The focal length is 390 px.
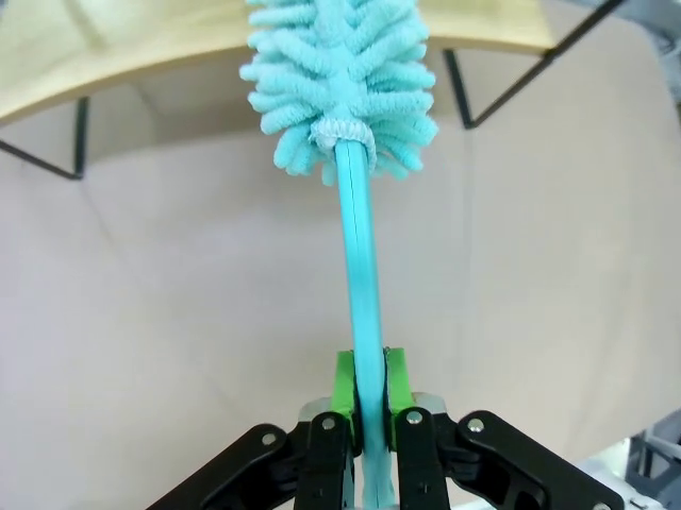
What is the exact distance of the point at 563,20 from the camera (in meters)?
0.39

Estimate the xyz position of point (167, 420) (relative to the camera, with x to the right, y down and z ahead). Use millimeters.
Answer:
(-169, 152, 321)

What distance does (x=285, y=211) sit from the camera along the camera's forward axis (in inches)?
13.42

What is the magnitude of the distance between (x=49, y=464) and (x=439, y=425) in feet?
1.49

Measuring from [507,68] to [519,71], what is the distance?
0.057ft

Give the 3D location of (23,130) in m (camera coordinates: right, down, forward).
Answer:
(-0.367, -0.150, 0.311)

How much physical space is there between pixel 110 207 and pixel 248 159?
5.71 inches

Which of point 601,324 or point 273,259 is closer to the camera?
point 273,259

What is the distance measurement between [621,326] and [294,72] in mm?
456

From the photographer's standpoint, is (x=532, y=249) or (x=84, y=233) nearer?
(x=84, y=233)

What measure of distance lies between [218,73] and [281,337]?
0.26 metres

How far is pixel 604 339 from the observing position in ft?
1.22

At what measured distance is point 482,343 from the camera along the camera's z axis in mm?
355

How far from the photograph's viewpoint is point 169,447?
1.047 feet

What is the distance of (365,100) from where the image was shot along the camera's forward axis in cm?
12.5

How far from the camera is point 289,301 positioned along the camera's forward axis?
338mm

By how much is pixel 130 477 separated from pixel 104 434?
0.05 metres

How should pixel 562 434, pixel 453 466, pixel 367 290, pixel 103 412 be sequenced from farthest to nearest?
pixel 562 434 → pixel 103 412 → pixel 367 290 → pixel 453 466

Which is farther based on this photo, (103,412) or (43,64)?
(103,412)

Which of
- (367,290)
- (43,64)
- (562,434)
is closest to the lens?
(367,290)

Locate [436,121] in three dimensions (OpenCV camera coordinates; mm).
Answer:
(91, -139, 360)

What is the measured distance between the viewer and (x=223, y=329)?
33.1cm

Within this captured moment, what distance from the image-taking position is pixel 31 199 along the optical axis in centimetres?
31.2
